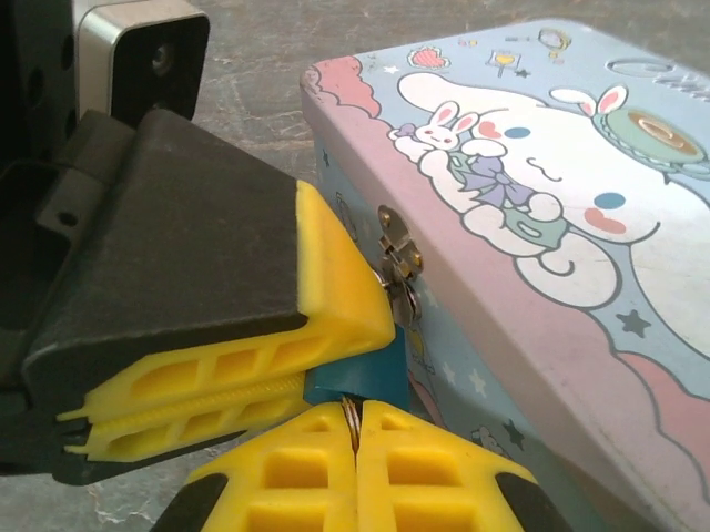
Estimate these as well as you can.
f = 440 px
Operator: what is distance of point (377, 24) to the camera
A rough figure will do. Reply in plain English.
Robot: Seen from the camera, point (377, 24) lies at a depth of 39 centimeters.
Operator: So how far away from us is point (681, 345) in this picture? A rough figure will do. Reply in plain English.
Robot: The z-distance from the camera to point (681, 345) is 8 centimeters.
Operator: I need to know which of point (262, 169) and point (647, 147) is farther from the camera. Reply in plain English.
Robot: Of point (262, 169) and point (647, 147), the one sitting further away is point (647, 147).
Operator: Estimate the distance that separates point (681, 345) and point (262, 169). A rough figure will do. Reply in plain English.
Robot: The distance of point (681, 345) from point (262, 169) is about 9 centimeters.
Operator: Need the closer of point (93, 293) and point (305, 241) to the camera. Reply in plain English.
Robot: Between point (305, 241) and point (93, 293), the nearer to the camera turns out to be point (93, 293).
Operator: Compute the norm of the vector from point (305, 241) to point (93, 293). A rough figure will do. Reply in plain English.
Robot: Measured point to point, point (305, 241) and point (93, 293) are 4 centimeters apart.
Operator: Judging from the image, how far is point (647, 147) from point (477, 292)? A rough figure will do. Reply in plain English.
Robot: As the crow flies, point (647, 147) to point (477, 292) is 7 centimeters.
